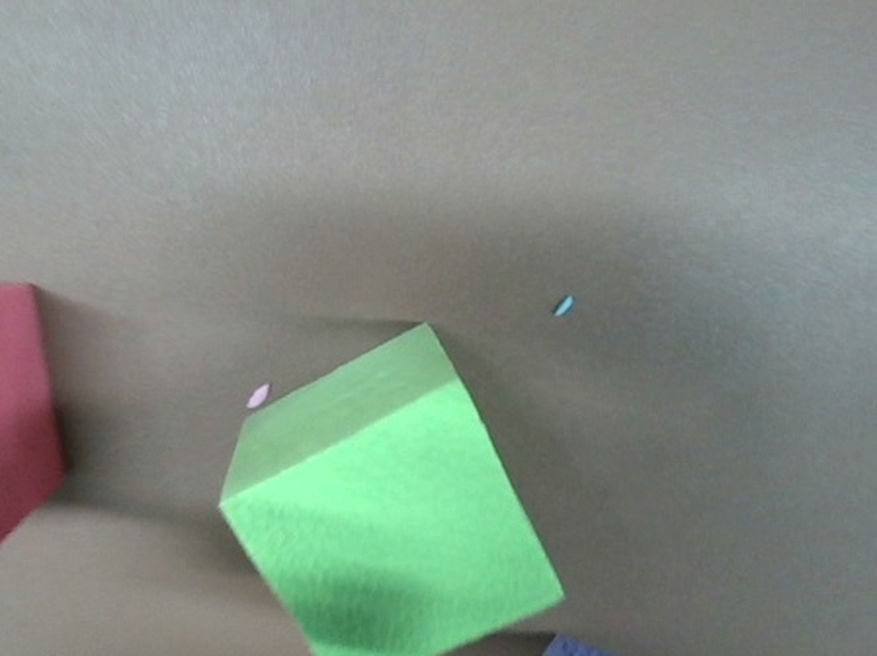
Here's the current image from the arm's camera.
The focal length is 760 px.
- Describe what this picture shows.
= A bright green block sits on a plain grey-brown surface with two tiny pink and blue bits nearby, while a red block and a bluish-purple object are partly visible at the edges.
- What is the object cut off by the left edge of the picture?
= It is a red block, only partly in view.
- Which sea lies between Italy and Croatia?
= The Adriatic Sea
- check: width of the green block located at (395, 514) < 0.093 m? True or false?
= true
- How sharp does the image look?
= The image is rather soft and slightly grainy, with little fine detail.
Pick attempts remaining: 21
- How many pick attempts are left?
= There are 21 pick attempts left.
